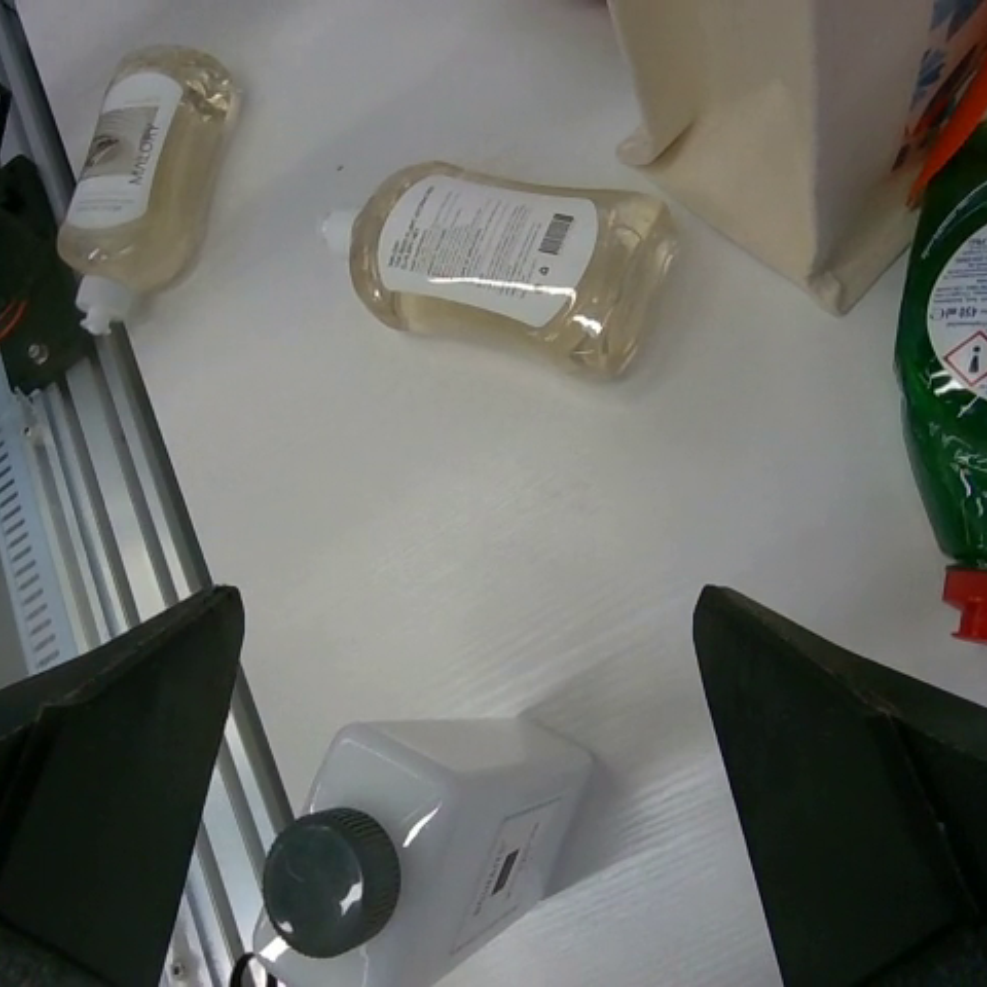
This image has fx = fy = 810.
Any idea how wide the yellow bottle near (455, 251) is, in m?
0.077 m
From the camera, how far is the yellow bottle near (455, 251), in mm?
395 mm
